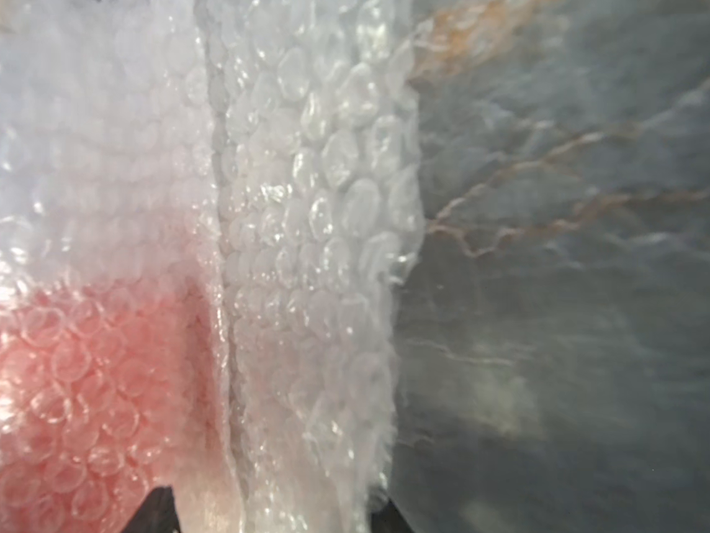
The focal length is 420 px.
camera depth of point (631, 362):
2.8 in
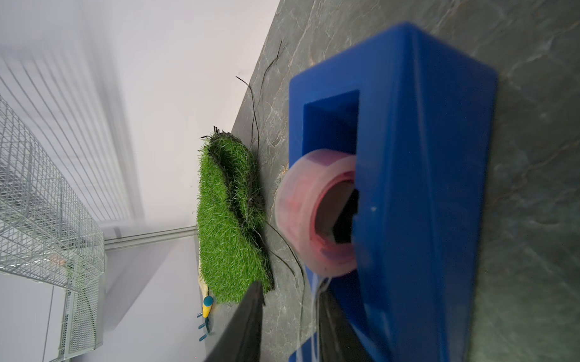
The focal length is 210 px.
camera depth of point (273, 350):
11.1 in
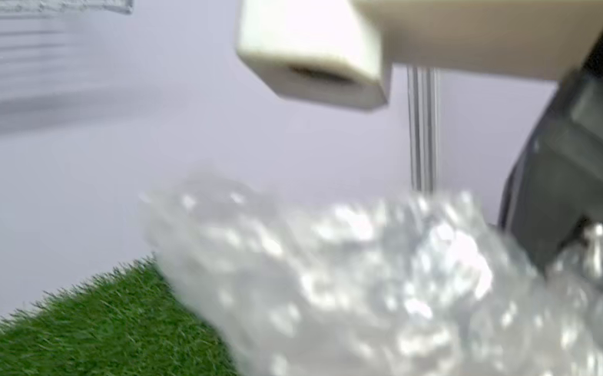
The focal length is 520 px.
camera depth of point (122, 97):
25.1 in
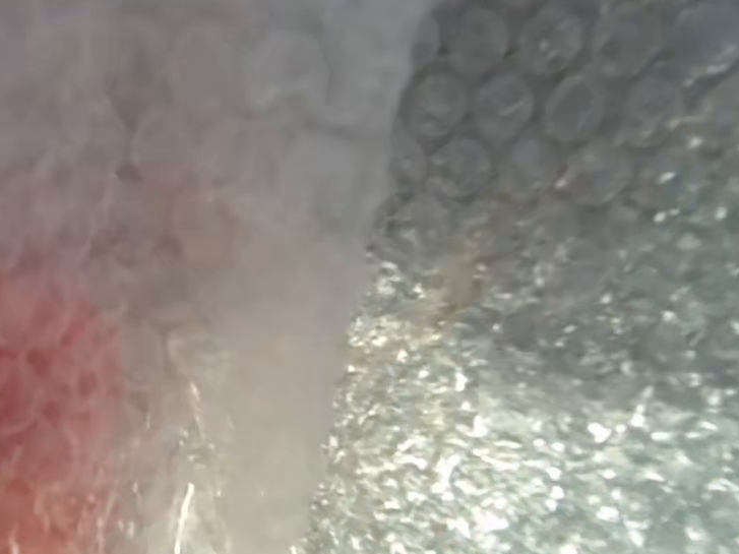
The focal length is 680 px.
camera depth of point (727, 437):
5.7 in
